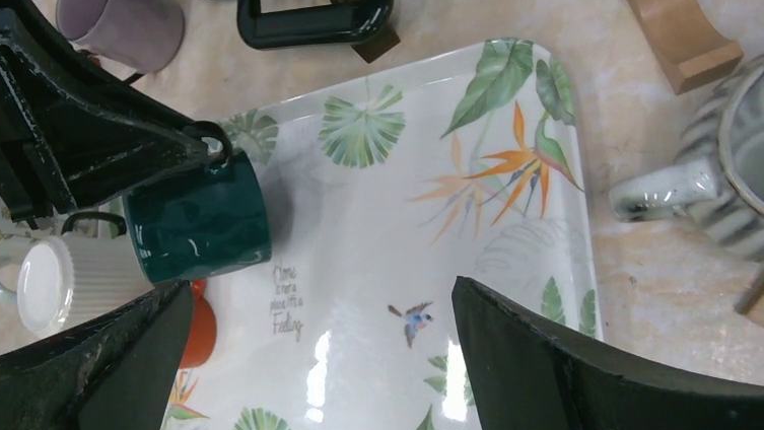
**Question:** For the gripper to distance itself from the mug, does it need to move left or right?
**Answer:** right

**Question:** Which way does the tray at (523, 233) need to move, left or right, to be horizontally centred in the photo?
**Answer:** left

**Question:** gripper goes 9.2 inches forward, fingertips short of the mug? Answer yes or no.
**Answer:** no

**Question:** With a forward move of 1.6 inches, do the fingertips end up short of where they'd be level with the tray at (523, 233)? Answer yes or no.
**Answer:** yes

